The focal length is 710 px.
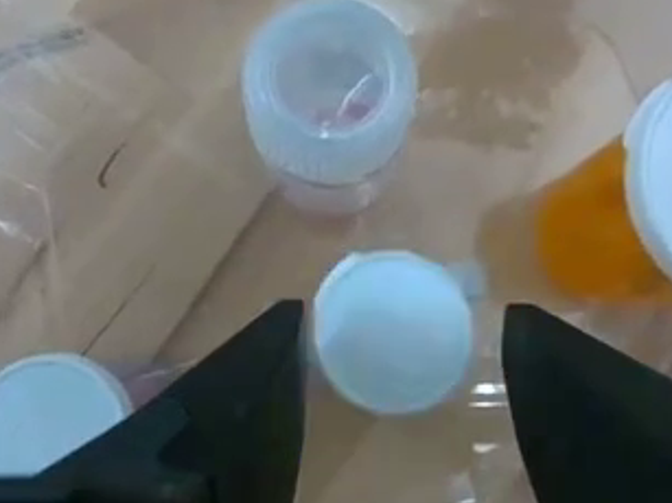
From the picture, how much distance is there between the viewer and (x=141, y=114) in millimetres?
195

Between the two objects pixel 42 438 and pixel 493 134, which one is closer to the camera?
pixel 42 438

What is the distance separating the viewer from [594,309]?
0.189 m

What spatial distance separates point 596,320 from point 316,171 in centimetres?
9.8

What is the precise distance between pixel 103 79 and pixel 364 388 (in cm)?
12.6

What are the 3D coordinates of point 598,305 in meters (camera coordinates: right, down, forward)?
(0.070, 0.014, 0.188)

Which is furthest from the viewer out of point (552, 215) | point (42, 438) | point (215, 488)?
point (552, 215)

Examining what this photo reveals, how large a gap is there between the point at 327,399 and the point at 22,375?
0.086 metres

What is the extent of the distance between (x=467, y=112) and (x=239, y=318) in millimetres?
84

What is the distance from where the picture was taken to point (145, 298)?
7.44 inches

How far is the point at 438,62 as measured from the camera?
0.197m

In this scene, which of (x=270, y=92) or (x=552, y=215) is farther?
(x=552, y=215)

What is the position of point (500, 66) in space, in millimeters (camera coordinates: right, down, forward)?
(46, -52, 197)

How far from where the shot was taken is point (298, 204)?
192 millimetres

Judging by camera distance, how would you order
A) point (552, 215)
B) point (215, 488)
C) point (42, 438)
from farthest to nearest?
point (552, 215) > point (42, 438) > point (215, 488)

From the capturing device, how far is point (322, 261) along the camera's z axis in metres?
0.190

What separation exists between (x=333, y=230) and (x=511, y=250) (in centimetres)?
4.8

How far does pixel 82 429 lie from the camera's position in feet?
0.388

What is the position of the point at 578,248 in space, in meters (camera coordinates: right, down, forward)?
(0.058, -0.001, 0.168)

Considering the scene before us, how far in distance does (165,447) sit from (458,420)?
134mm

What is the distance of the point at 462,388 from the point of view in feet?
0.615

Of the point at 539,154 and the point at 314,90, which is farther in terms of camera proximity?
the point at 539,154

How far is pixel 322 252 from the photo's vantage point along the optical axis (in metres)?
0.190
